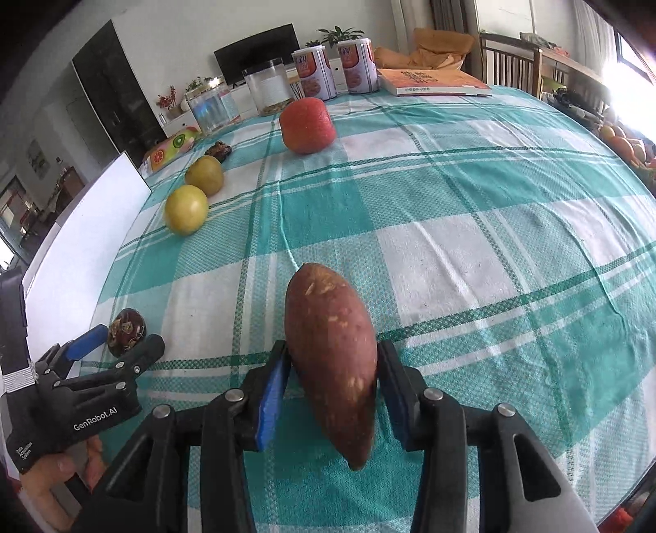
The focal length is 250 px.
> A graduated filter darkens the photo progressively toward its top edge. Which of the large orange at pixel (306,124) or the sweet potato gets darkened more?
The large orange
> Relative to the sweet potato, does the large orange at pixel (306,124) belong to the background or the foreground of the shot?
The background
